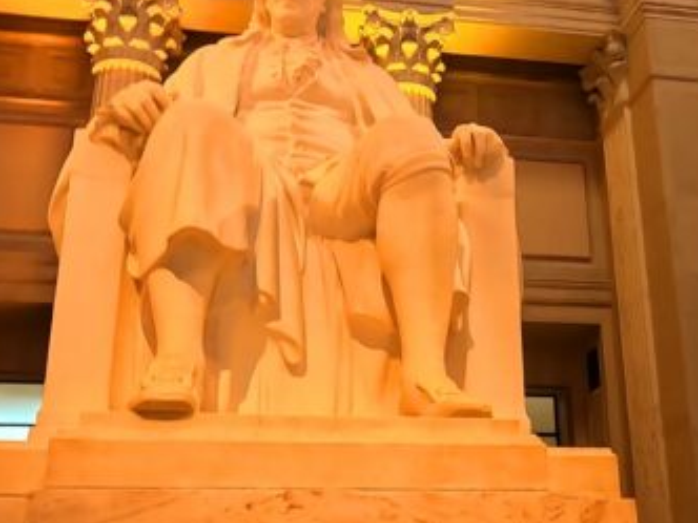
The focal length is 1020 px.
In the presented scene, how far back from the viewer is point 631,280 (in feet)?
24.5

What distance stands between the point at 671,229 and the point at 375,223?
4.41 meters

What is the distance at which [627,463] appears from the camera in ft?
24.8

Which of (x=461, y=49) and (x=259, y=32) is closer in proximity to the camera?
(x=259, y=32)

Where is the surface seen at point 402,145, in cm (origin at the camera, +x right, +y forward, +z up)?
(15, 291, 33)

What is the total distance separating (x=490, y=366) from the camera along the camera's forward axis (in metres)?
2.95

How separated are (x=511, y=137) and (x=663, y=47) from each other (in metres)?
1.64

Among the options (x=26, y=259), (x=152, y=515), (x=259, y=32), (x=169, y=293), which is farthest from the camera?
(x=26, y=259)

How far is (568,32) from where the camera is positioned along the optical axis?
26.5 ft

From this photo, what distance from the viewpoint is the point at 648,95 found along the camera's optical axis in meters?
7.36

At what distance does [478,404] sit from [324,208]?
0.78 meters

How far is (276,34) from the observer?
12.1 feet

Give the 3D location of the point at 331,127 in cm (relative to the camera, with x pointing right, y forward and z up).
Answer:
(-6, 345, 45)

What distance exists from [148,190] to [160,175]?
5 cm

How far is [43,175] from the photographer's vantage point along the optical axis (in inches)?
316

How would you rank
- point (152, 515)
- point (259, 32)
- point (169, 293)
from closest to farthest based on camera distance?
point (152, 515) → point (169, 293) → point (259, 32)

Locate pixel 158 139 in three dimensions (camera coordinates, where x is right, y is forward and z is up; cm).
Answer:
(-51, 283, 33)

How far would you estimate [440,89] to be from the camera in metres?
8.74

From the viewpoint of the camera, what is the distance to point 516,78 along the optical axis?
889 cm

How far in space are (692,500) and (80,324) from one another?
4.70 metres

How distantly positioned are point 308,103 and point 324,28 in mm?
449

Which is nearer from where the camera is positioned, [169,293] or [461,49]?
[169,293]

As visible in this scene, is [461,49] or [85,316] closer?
[85,316]
